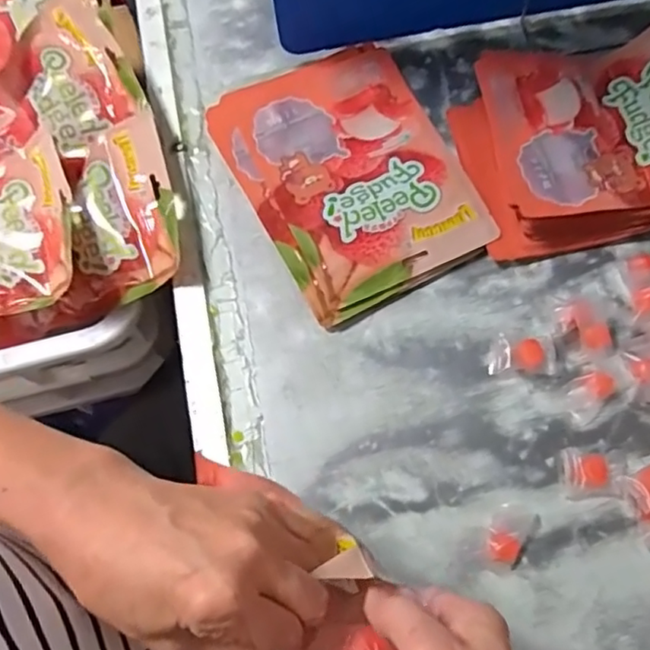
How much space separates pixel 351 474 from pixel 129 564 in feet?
0.717

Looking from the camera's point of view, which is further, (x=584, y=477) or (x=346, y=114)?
(x=346, y=114)

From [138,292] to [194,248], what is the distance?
0.059 m

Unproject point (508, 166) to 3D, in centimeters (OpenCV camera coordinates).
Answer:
(14.8, -12.5, 48.1)

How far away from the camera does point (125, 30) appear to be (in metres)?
0.913

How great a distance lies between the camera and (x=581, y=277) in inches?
19.26

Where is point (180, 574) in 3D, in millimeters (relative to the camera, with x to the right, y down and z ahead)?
(-57, 100, 235)

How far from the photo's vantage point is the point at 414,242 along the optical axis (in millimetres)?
494

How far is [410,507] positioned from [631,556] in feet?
0.545

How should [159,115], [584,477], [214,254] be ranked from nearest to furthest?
[584,477] → [214,254] → [159,115]

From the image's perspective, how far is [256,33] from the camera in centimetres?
61.3

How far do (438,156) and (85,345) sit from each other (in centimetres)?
34.4

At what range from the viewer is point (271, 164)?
0.540 m

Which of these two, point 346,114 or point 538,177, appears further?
point 346,114

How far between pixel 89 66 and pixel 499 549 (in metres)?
0.540

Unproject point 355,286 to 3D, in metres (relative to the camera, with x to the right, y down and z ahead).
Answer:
(0.026, -0.029, 0.484)

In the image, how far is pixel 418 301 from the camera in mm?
491

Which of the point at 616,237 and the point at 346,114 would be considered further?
the point at 346,114

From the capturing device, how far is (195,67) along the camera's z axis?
1.974ft

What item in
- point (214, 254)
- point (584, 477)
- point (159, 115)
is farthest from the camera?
point (159, 115)

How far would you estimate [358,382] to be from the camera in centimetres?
46.8

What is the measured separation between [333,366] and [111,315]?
198 mm

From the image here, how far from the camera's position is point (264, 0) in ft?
2.063
